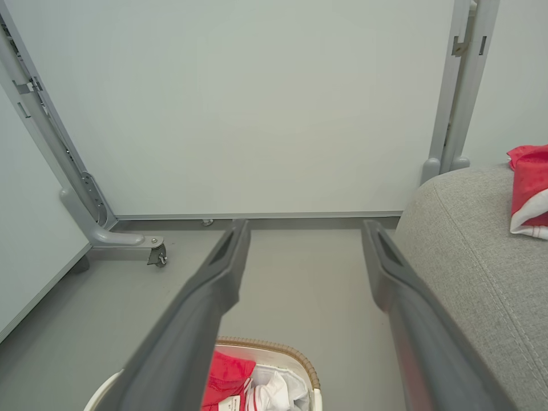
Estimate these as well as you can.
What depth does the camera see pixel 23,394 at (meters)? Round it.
0.57 m
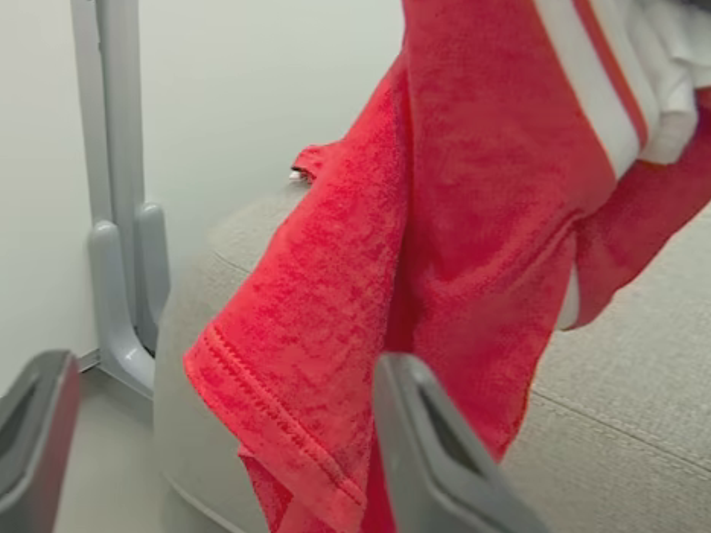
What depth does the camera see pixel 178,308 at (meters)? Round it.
0.59 m
